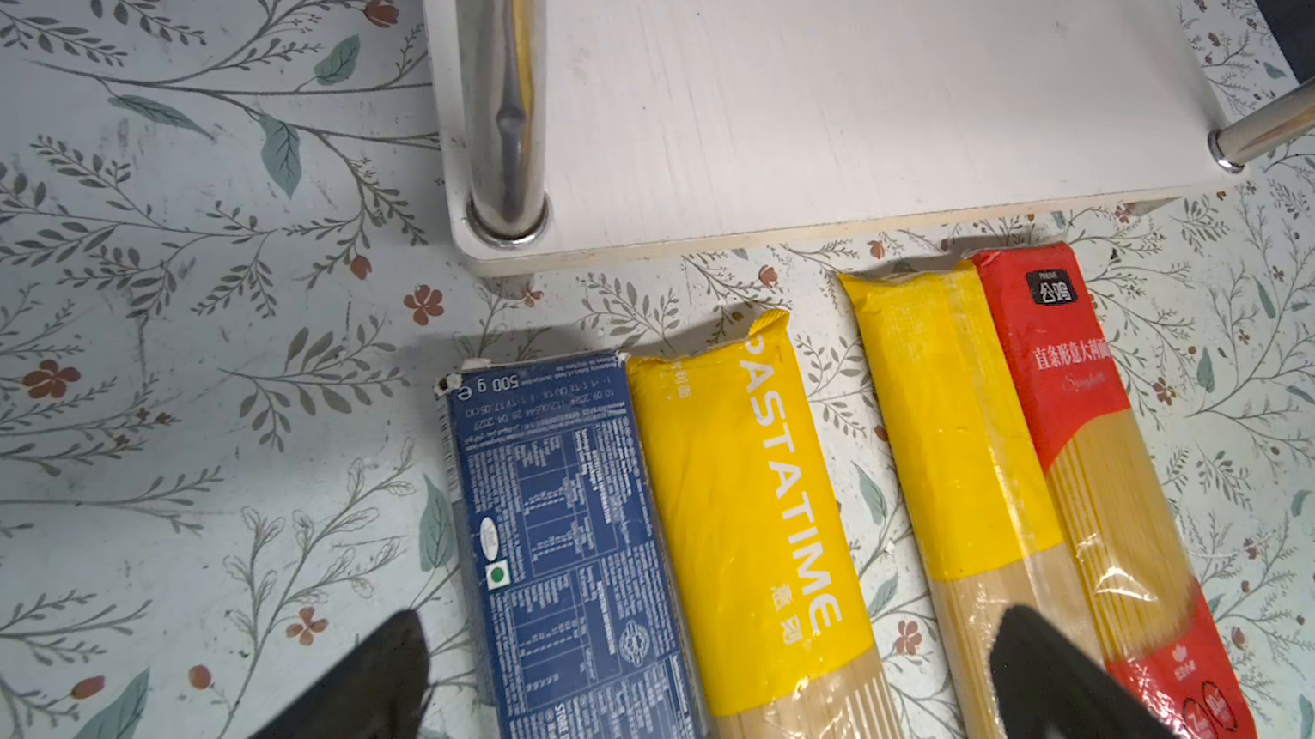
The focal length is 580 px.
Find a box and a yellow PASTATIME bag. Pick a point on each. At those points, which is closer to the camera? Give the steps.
Box: pixel (592, 680), depth ≈ 21.0 cm
Yellow PASTATIME bag: pixel (729, 440), depth ≈ 26.1 cm
Comparison: 21.0 < 26.1
Answer: box
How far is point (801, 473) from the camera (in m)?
0.266
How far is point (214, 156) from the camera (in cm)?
25.4
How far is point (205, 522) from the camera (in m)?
0.217
